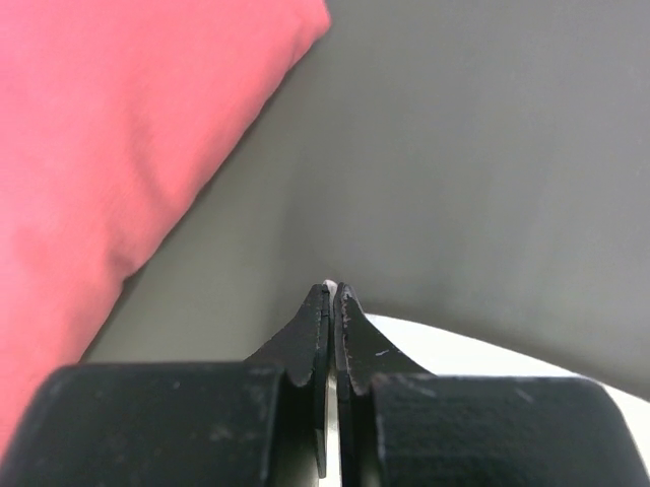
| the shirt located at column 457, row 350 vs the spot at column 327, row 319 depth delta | 5 centimeters |
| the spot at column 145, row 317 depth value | 16 centimeters |
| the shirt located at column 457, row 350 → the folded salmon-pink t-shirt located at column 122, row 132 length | 14 centimeters |
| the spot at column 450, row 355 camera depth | 15 centimeters |
